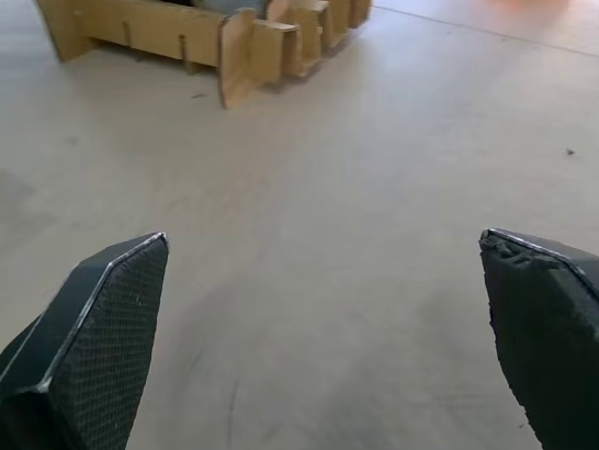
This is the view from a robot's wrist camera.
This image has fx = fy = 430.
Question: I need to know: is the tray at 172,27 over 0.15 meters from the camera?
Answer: Yes

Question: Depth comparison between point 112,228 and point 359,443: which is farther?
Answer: Point 112,228

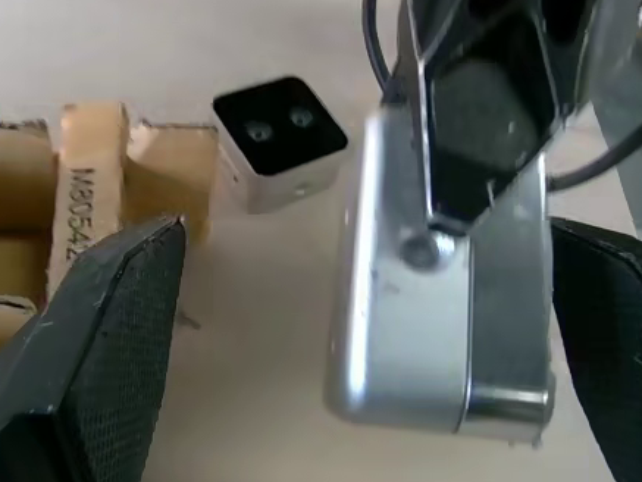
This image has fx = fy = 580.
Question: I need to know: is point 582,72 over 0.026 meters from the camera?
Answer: Yes

